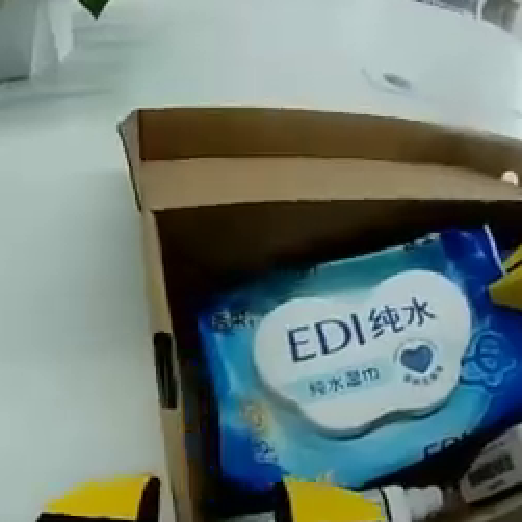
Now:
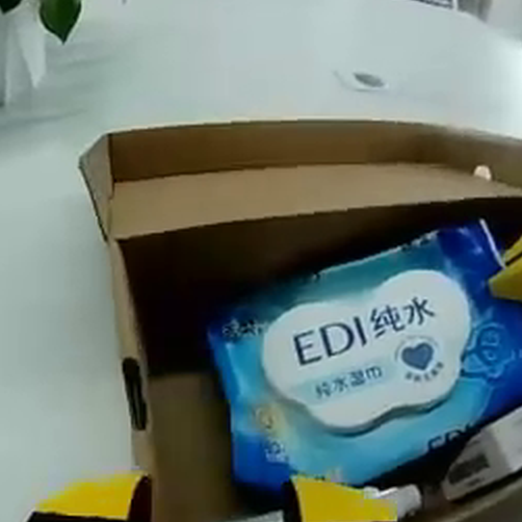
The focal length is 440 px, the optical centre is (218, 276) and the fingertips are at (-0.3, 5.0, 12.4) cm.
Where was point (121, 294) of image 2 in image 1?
[155, 266]
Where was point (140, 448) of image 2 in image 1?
[170, 427]
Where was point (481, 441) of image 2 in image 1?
[504, 444]
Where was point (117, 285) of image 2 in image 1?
[150, 257]
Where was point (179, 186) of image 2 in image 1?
[210, 166]
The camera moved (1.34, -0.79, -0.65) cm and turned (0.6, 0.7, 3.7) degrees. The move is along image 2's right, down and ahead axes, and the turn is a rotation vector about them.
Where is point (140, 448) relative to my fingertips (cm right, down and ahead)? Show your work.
In image 1: (170, 427)
Lens distortion: too large to triangulate
Estimated depth: about 14.2 cm
Right of the camera: about -2.7 cm
Down from the camera: about 5.9 cm
Offset = (right, down, depth) - fingertips = (-2.7, 5.9, 14.2) - (-0.3, 5.0, 12.4) = (-2.4, 0.9, 1.8) cm
Between the fingers? no
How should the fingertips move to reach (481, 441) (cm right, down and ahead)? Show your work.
In image 1: (504, 444)
Lens distortion: too large to triangulate
Estimated depth: about 17.1 cm
Right of the camera: about 12.5 cm
Down from the camera: about 7.9 cm
Offset = (right, down, depth) - fingertips = (12.5, 7.9, 17.1) - (-0.3, 5.0, 12.4) = (12.8, 2.9, 4.7) cm
Between the fingers? no
